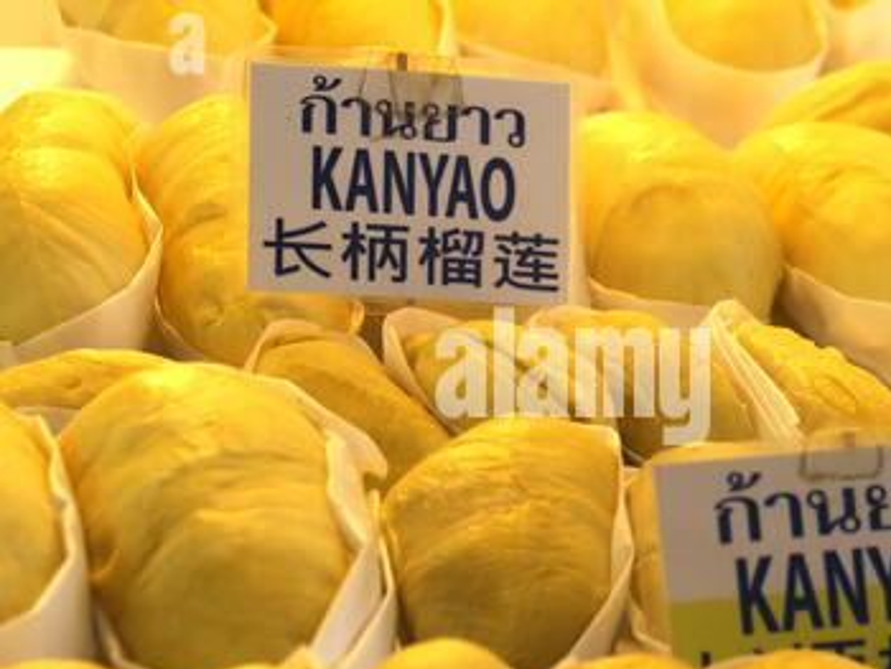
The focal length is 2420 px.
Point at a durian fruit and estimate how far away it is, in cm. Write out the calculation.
Position in the image: (204, 517)
Edges: (156, 370), (253, 662)
Span in pixels = sqrt((253 - 156)**2 + (662 - 370)**2) = 308 px
True span ~ 10.8 cm
Distance from the camera = focal length * true span / span in pixels = 2420 * 10.8 / 308 = 84.9 cm
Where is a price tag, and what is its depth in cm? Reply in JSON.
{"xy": [869, 553], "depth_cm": 84.8}
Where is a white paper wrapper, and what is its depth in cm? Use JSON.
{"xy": [362, 578], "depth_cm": 85.8}
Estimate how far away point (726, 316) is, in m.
1.06
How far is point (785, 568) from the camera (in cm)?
84.5
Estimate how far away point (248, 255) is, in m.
1.04
